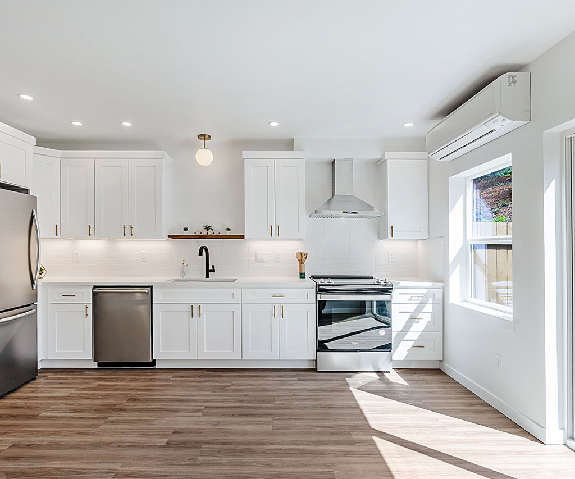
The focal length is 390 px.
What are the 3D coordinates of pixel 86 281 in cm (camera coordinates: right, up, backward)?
(-209, -44, -408)

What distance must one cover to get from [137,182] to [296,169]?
5.86ft

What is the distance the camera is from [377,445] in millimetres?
2506

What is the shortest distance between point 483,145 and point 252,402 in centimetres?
283

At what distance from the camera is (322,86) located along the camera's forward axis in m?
3.01

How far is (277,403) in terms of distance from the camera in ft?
10.4

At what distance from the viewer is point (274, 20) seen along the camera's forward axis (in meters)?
2.12

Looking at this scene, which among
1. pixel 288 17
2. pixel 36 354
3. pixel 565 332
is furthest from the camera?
pixel 36 354

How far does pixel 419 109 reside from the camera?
3.55 meters

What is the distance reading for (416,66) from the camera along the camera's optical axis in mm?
2688

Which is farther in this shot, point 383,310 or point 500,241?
point 383,310

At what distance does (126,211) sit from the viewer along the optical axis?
14.3ft

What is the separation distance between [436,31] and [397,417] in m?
2.60

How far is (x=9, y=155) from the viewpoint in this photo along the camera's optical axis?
348cm

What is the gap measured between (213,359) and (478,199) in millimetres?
3041

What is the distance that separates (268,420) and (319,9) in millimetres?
2661

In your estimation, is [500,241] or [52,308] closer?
[500,241]

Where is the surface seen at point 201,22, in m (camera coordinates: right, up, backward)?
(-0.47, 1.19, -2.14)

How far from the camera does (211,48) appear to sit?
95.1 inches

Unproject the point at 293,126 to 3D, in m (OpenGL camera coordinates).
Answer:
(0.07, 1.17, -4.06)

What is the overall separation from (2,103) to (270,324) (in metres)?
3.12

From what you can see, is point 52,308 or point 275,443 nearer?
point 275,443

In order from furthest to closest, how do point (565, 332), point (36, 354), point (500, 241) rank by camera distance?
point (36, 354) → point (500, 241) → point (565, 332)
